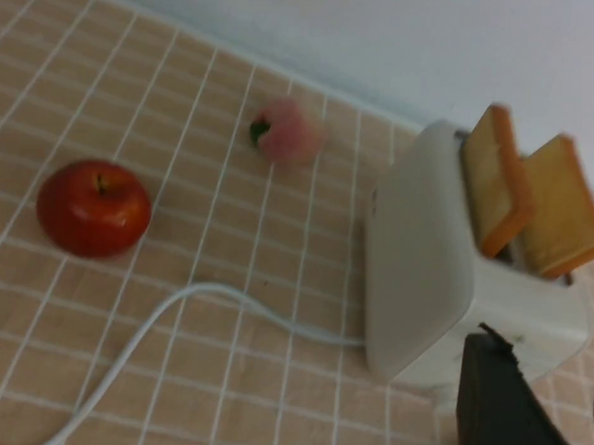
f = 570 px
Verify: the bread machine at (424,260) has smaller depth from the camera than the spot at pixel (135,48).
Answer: Yes.
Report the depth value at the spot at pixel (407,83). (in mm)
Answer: 761mm.
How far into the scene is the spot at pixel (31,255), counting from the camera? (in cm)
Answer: 46.3cm.
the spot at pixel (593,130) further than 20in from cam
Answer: Yes.
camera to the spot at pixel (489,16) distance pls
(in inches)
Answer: 26.3in.
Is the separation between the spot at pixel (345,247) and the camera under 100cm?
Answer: Yes.
